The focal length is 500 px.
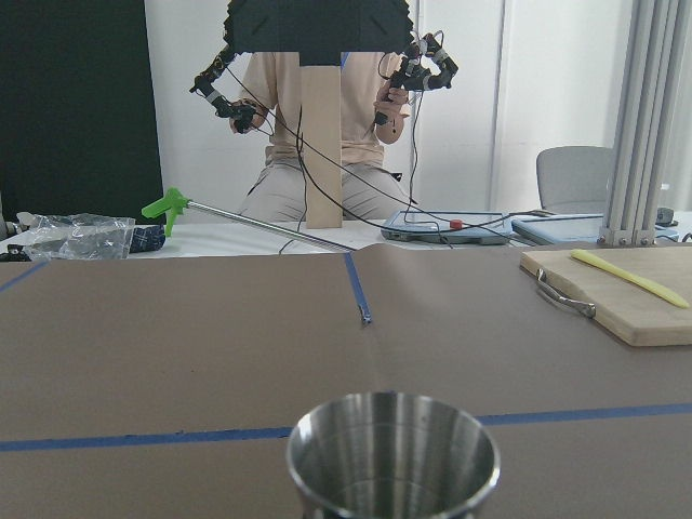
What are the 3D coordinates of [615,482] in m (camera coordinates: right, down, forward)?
(0.143, 0.117, 0.266)

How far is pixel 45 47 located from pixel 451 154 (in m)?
1.940

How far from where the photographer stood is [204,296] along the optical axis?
1.776ft

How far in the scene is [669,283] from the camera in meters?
0.514

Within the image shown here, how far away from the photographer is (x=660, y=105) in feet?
2.133

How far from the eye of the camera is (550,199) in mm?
2261

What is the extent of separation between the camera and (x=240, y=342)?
433 mm

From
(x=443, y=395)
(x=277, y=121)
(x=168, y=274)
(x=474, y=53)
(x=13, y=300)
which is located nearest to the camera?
(x=443, y=395)

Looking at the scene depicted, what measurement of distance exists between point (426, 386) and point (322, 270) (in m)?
0.288

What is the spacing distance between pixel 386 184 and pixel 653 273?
110.6 cm

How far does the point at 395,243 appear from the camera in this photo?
113.7cm

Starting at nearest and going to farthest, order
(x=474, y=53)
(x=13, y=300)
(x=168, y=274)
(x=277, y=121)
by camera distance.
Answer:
(x=13, y=300), (x=168, y=274), (x=277, y=121), (x=474, y=53)

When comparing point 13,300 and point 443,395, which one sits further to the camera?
point 13,300

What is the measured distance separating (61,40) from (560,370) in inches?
97.76

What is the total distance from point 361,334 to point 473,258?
0.899 ft

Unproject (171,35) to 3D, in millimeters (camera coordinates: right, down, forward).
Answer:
(-793, -1030, 2274)

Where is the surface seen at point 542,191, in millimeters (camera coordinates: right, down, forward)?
(871, -314, 2240)

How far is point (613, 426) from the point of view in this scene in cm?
31.3

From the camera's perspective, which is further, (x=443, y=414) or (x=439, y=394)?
(x=439, y=394)

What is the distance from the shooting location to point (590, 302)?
18.71 inches

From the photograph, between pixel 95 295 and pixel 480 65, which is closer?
pixel 95 295

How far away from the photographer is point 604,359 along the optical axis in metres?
0.396

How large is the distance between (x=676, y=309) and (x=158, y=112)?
236.5cm
